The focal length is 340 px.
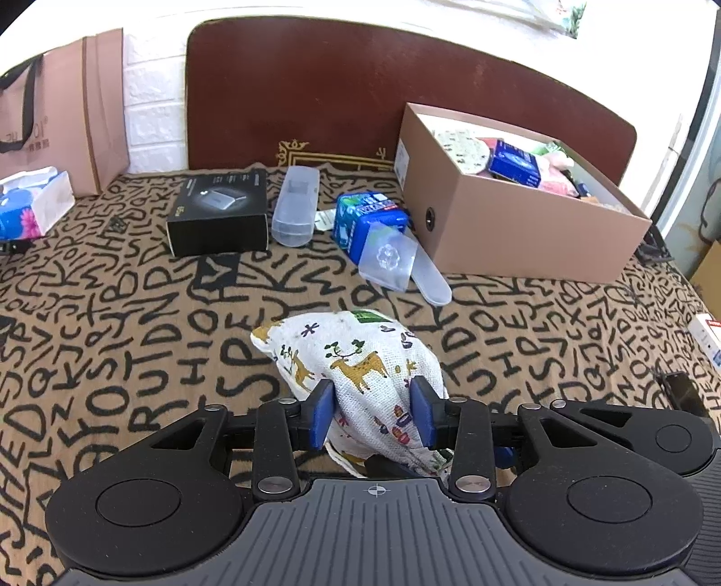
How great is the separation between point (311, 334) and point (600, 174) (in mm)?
505

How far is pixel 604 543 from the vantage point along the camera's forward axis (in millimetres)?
36

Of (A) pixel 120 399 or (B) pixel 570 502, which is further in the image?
(A) pixel 120 399

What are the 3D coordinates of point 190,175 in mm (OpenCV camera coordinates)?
(-281, -201, 433)

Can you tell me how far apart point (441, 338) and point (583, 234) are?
21.9cm

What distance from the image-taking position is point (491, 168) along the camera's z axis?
0.314 m

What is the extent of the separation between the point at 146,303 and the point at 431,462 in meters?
0.266

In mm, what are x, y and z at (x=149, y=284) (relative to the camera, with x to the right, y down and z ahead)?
(-211, -21, 267)

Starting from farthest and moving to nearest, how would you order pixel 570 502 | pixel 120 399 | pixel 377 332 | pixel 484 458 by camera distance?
pixel 120 399, pixel 377 332, pixel 484 458, pixel 570 502

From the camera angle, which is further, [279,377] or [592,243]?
[592,243]

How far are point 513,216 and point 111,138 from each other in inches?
22.74

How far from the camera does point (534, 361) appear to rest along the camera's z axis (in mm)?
279

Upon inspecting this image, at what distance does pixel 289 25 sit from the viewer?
0.342m

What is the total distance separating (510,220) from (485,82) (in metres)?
0.301

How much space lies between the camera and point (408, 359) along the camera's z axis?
148 millimetres

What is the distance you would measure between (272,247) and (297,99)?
26.8cm

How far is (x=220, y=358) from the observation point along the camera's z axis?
0.747 feet

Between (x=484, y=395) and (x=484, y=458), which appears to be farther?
(x=484, y=395)

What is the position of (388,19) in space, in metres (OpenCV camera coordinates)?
(0.022, -0.431, 0.368)

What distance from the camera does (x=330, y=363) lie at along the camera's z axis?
0.479 feet

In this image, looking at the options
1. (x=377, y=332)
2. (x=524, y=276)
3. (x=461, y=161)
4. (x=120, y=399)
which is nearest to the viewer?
(x=377, y=332)

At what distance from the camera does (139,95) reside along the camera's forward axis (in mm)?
364

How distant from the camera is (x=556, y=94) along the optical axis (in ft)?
1.440
